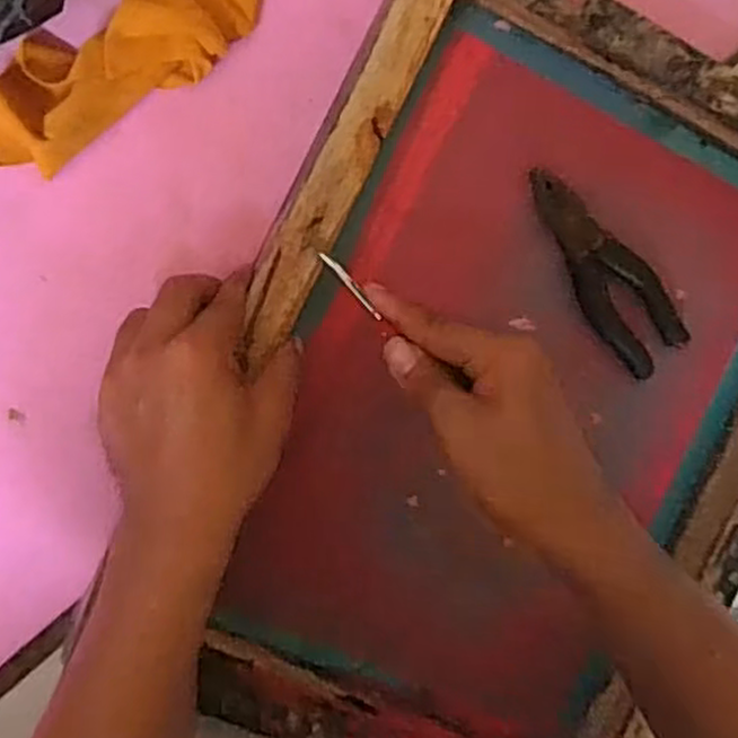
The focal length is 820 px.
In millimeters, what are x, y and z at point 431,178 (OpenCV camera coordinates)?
(36, -117, 485)

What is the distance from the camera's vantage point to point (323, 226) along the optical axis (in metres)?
0.443

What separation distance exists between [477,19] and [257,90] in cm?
14.2

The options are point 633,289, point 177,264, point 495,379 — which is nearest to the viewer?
point 495,379

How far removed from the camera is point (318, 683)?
51.4 centimetres

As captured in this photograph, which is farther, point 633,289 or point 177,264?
point 633,289

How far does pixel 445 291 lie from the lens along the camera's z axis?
507 millimetres

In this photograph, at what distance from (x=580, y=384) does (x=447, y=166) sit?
0.160 metres

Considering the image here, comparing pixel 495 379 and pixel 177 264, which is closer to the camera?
pixel 495 379

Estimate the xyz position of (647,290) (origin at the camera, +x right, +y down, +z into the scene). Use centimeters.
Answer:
(17.1, -5.3, 52.5)

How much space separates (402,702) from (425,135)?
13.43 inches

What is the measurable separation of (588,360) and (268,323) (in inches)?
8.27

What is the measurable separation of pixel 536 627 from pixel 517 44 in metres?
0.366

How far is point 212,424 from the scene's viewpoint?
0.393 meters

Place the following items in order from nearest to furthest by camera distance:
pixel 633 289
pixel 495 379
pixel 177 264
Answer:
pixel 495 379 < pixel 177 264 < pixel 633 289

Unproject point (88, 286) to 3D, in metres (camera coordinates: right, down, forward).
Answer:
(-0.160, -0.049, 0.452)

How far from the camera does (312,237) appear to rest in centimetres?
44.3

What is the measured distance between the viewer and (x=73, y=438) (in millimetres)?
469

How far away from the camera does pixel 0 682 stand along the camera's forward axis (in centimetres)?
49.5

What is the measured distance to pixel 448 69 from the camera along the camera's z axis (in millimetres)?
472

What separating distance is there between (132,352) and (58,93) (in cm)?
15.0

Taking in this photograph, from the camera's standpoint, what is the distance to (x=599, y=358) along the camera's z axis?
1.741 ft

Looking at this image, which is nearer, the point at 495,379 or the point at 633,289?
the point at 495,379
